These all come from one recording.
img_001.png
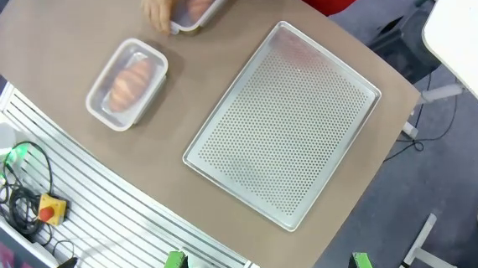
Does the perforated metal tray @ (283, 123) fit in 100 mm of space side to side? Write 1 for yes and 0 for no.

0

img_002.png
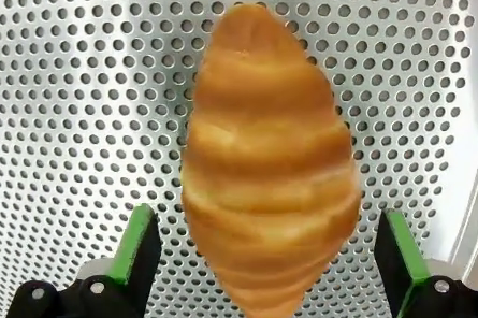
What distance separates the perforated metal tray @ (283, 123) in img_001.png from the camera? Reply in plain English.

686 mm, roughly.

